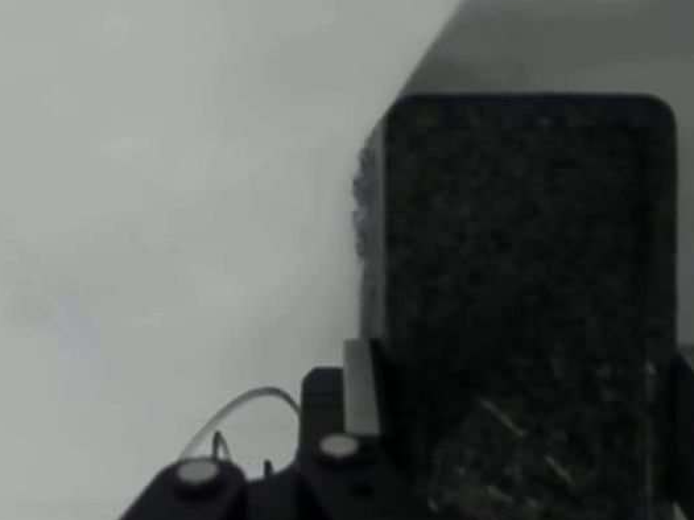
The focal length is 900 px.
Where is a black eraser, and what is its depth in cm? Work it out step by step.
Pixel: (532, 207)
Opposite edges: (379, 348), (672, 347)
Span in the image = √((672 - 379)² + (348 - 347)²) = 293 px
Real span ≈ 5.0 cm
Depth = focal length × real span / span in the image = 900 × 5.0 / 293 = 15.4 cm
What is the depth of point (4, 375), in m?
0.171
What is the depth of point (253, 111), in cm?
18.0
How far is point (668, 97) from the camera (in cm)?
19.2
